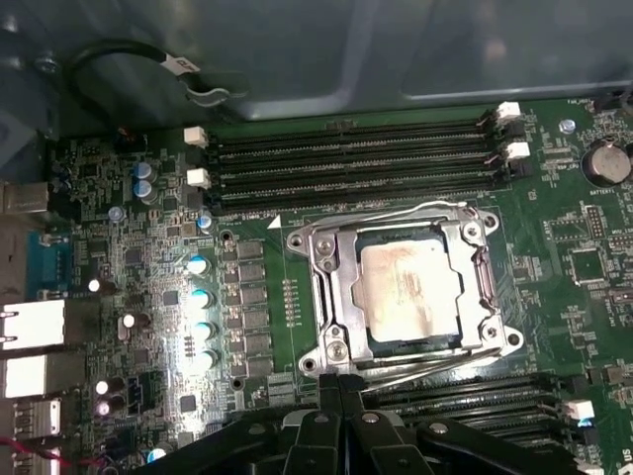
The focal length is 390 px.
In camera coordinates, point (461,332) has a depth of 0.173 m.
The estimated depth of point (586,295) from the camera is 0.186 m.
Measured in 3D, the distance from point (243,191) to point (586,295) is 0.171 m.
In camera coordinates, point (473,363) has a depth of 0.175 m.
The camera sees point (522,382) at a depth of 0.174 m.
